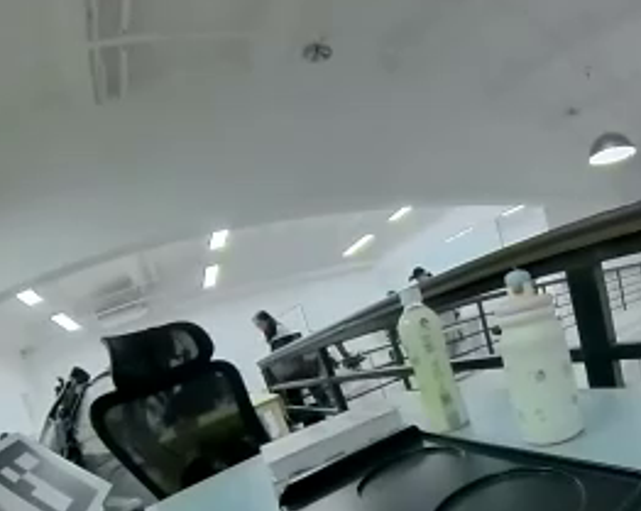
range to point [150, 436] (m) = 0.95
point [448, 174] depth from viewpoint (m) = 4.05
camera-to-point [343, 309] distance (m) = 5.82
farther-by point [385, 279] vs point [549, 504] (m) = 5.84
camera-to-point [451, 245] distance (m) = 5.82
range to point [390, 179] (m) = 3.83
